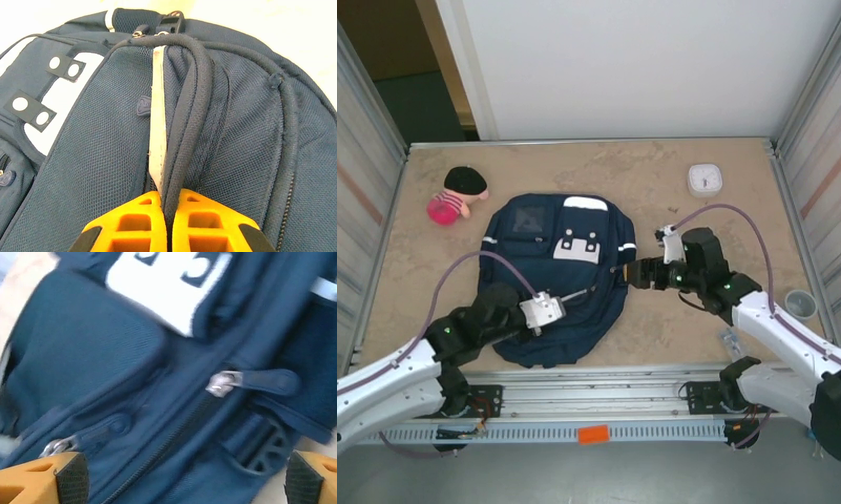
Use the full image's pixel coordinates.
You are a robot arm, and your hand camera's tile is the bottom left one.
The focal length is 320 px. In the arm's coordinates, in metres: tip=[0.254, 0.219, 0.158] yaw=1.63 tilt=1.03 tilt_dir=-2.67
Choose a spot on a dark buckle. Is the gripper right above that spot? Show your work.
Dark buckle: pixel (260, 451)
Going straight down, the gripper lands at: (256, 481)
Gap right in the picture ≈ -0.011 m
Gap up in the picture ≈ 0.017 m
Picture right, in the arm's axes = (cos(yaw), sin(yaw)) = (cos(1.63), sin(1.63)) = (-0.059, 0.998)
Picture up, in the arm's axes = (-sin(yaw), cos(yaw)) = (-0.998, -0.059)
Move = gap right * picture right + gap up * picture up = -0.011 * (-0.059, 0.998) + 0.017 * (-0.998, -0.059) = (-0.016, -0.012) m
Goal = tip + move = (0.254, 0.219) + (-0.016, -0.012) = (0.238, 0.207) m
Length of the move = sqrt((-0.016)^2 + (-0.012)^2) = 0.02000 m
Lined up (within 0.02 m)? 0.02000 >= 0.02, so no
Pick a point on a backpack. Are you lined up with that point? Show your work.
Backpack: pixel (170, 352)
Going straight down, the gripper lands at: (256, 481)
Gap right in the picture ≈ -0.053 m
Gap up in the picture ≈ 0.076 m
Picture right, in the arm's axes = (cos(yaw), sin(yaw)) = (cos(1.63), sin(1.63)) = (-0.059, 0.998)
Picture up, in the arm's axes = (-sin(yaw), cos(yaw)) = (-0.998, -0.059)
Move = gap right * picture right + gap up * picture up = -0.053 * (-0.059, 0.998) + 0.076 * (-0.998, -0.059) = (-0.073, -0.057) m
Goal = tip + move = (0.254, 0.219) + (-0.073, -0.057) = (0.181, 0.162) m
Length of the move = sqrt((-0.073)^2 + (-0.057)^2) = 0.093 m
Lined up (within 0.02 m)? 0.093 >= 0.02, so no
